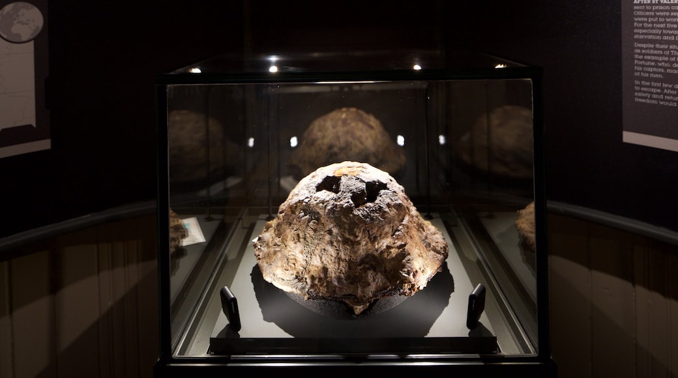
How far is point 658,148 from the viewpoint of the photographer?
5.10 ft

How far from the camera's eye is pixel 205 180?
134 centimetres

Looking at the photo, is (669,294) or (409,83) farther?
(669,294)

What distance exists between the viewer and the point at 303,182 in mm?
1287

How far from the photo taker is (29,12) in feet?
5.38

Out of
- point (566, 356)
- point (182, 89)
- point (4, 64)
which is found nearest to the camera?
point (182, 89)

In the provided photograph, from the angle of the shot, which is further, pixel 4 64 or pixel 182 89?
pixel 4 64

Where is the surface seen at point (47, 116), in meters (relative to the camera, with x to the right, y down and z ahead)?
(-0.89, -0.22, 1.72)

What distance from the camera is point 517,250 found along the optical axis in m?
1.27

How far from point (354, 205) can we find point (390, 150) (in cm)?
37

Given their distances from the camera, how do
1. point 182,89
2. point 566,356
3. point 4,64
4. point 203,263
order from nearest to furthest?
point 182,89
point 203,263
point 4,64
point 566,356

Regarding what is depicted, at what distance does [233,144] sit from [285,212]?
28 centimetres

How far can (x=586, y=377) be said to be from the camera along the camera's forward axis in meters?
1.85

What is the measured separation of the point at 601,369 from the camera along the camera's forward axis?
1.81 meters

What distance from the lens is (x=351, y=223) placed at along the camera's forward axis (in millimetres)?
1130

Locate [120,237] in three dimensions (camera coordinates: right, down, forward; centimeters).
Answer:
(-75, 17, 193)

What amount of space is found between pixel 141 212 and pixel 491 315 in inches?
50.2

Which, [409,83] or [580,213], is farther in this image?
[580,213]

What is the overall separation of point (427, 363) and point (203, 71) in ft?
2.42

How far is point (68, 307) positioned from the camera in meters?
1.81

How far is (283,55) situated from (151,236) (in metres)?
0.82

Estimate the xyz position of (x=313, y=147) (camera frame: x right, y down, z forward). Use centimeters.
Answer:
(-6, -10, 140)

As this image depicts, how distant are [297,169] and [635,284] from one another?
1.11 m
